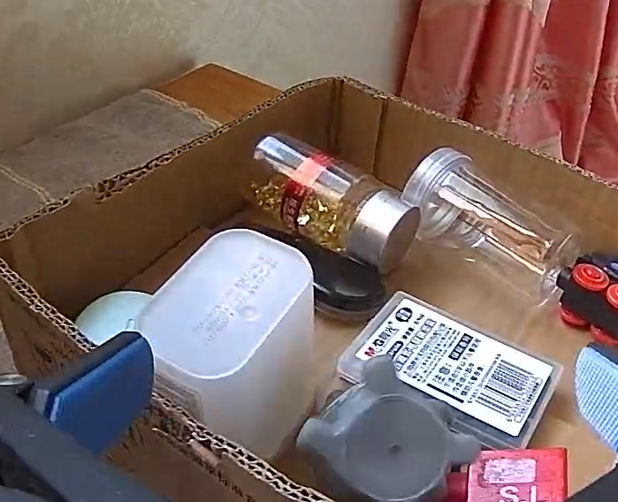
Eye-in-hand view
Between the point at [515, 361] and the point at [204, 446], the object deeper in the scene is the point at [515, 361].
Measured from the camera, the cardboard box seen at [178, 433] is 20 cm away.
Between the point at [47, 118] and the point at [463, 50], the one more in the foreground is the point at [47, 118].
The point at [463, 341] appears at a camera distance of 29 cm.
